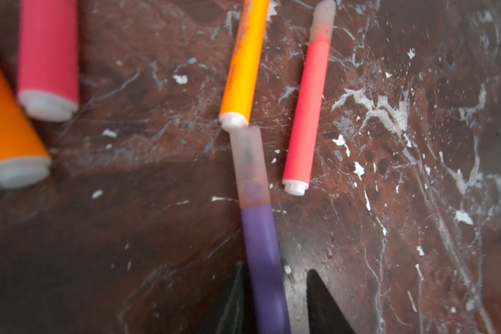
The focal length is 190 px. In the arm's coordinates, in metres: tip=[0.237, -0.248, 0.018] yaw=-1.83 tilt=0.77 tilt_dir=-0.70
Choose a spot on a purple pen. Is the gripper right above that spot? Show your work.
Purple pen: pixel (261, 253)
Going straight down, the gripper lands at: (272, 282)
Gap right in the picture ≈ -0.006 m
Gap up in the picture ≈ 0.013 m
Picture right, in the arm's axes = (cos(yaw), sin(yaw)) = (cos(-1.83), sin(-1.83)) = (-0.256, -0.967)
Picture up, in the arm's axes = (-sin(yaw), cos(yaw)) = (0.967, -0.256)
Move = gap right × picture right + gap up × picture up = -0.006 × (-0.256, -0.967) + 0.013 × (0.967, -0.256) = (0.014, 0.002) m
Goal = tip + move = (0.237, -0.248) + (0.014, 0.002) = (0.251, -0.246) m
Length of the move = √(0.014² + 0.002²) = 0.014 m
Lined up (within 0.02 m)? 0.014 < 0.02, so yes
